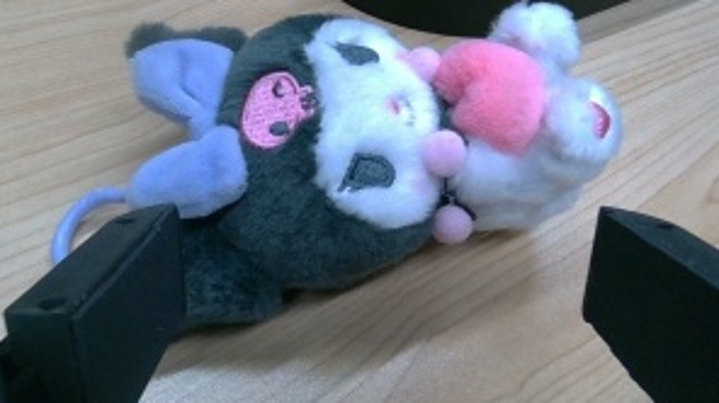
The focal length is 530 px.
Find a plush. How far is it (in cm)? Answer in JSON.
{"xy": [372, 146], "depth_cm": 11.7}
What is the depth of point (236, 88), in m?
0.126
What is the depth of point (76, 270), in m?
0.071
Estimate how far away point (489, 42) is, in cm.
12.6
